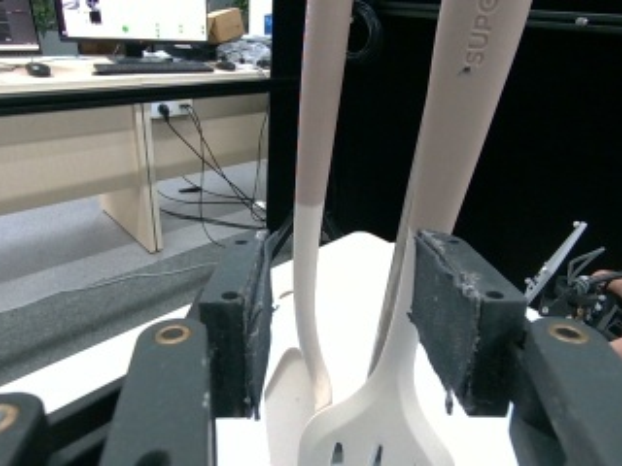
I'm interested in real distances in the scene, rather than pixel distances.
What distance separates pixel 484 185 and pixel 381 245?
675 millimetres

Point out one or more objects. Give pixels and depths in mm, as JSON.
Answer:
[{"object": "spatula", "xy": [442, 195], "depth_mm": 146}]

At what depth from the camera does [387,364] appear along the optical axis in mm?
198

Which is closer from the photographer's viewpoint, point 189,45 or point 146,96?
point 146,96

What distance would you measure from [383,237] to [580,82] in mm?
768

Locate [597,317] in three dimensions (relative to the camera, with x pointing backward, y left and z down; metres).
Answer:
(-0.358, -0.244, 0.072)

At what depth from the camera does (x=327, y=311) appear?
1.808 ft

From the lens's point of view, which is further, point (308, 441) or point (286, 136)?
point (286, 136)

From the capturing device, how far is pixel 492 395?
7.9 cm

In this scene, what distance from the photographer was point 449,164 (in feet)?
0.46

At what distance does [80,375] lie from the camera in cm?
46.2

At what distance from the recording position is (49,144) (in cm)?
138.0

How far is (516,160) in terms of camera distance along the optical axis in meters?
1.16

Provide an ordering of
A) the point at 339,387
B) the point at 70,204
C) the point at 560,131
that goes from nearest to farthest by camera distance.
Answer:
1. the point at 339,387
2. the point at 560,131
3. the point at 70,204

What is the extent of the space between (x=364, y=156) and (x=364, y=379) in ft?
3.74

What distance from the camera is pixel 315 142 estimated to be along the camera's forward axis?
0.18m

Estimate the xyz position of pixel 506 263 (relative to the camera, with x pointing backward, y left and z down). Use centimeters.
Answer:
(-126.2, -58.4, 9.0)

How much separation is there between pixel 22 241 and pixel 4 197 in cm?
55.2
